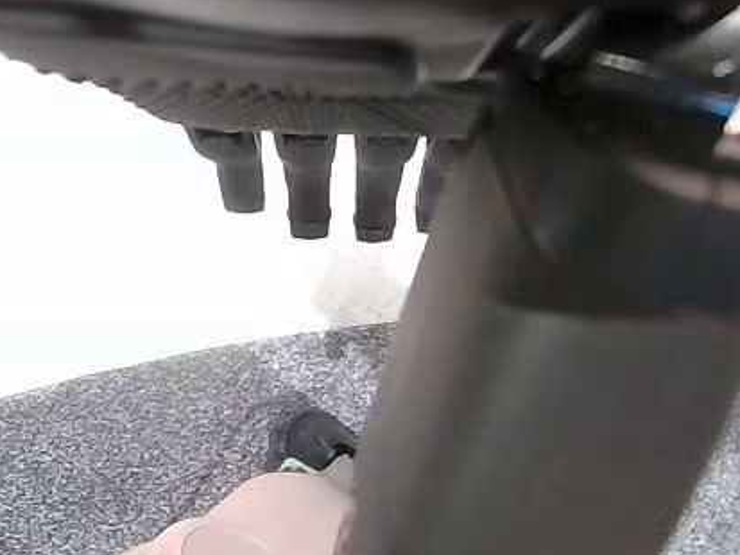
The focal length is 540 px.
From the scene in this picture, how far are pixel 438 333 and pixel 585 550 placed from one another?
3.0 cm

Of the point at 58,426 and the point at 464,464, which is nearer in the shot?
the point at 464,464

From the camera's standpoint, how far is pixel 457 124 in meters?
0.08

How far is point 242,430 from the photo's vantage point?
52.6cm

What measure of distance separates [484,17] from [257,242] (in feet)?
1.68

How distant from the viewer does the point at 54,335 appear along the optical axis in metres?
0.52

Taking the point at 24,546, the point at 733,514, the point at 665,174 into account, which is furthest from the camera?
the point at 733,514

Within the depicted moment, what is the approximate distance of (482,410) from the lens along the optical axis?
65 millimetres

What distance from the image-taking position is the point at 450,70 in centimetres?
6.3

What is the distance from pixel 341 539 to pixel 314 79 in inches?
3.27

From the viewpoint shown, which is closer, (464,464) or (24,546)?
(464,464)

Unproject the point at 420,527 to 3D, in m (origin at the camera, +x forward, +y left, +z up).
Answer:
(0.074, -0.007, -0.034)

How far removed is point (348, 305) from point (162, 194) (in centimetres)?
22.3

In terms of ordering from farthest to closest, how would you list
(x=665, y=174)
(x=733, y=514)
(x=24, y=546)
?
(x=733, y=514), (x=24, y=546), (x=665, y=174)

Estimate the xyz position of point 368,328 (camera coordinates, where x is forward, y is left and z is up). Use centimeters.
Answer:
(55.3, 0.3, -5.3)

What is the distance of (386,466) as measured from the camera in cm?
7.9

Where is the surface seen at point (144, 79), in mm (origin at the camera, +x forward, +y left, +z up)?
(70, 30, 26)

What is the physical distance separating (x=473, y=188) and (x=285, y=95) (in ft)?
0.10

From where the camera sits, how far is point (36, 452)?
50.0 centimetres

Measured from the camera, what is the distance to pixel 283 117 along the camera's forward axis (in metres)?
0.09

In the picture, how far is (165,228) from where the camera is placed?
1.777 feet

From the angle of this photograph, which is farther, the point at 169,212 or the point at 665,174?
the point at 169,212
